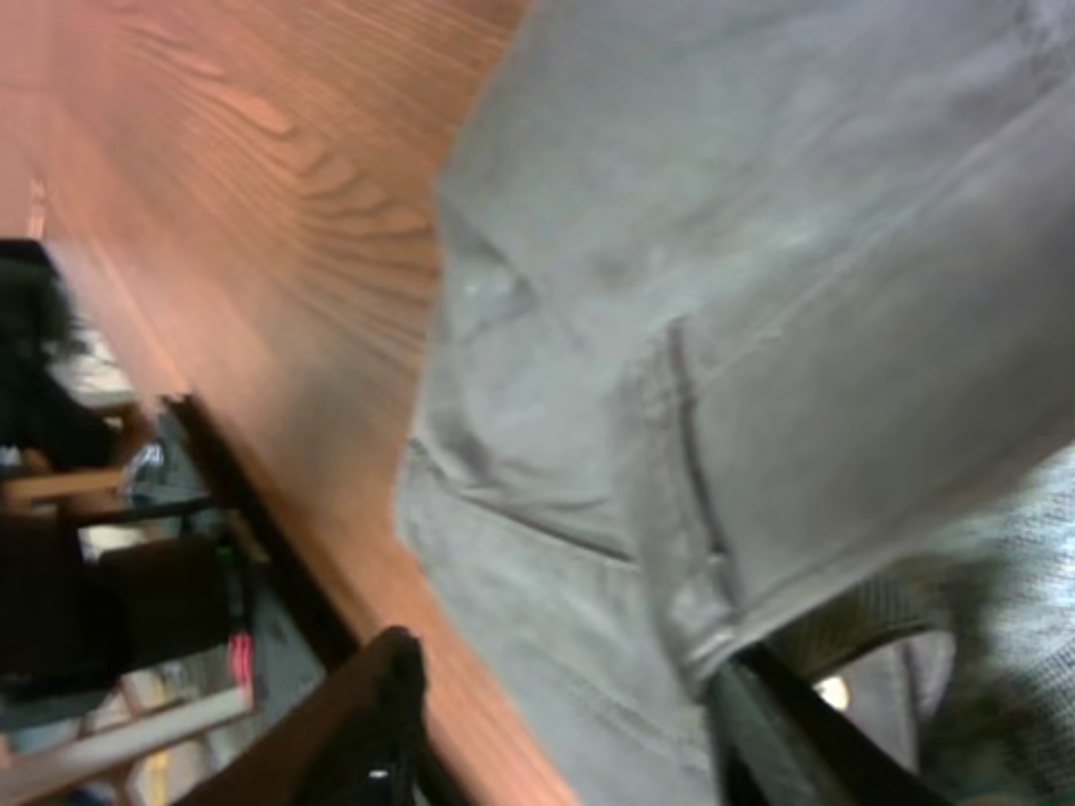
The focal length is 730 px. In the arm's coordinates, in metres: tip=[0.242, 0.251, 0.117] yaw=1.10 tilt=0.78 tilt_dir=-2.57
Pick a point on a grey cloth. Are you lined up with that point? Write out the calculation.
Grey cloth: pixel (711, 166)
Spot straight below the gripper: (869, 512)
Gap right in the picture ≈ -0.047 m
Gap up in the picture ≈ 0.095 m
Picture right, in the arm's axes = (cos(yaw), sin(yaw)) = (cos(1.10), sin(1.10)) = (0.454, 0.891)
Picture up, in the arm's axes = (-sin(yaw), cos(yaw)) = (-0.891, 0.454)
Move = gap right · picture right + gap up · picture up = -0.047 · (0.454, 0.891) + 0.095 · (-0.891, 0.454) = (-0.106, 0.001) m
Target = tip + move = (0.242, 0.251) + (-0.106, 0.001) = (0.136, 0.252) m
Distance to move = √((-0.106)² + 0.001²) = 0.106 m
Lined up (within 0.02 m)? 0.106 ≥ 0.02, so no
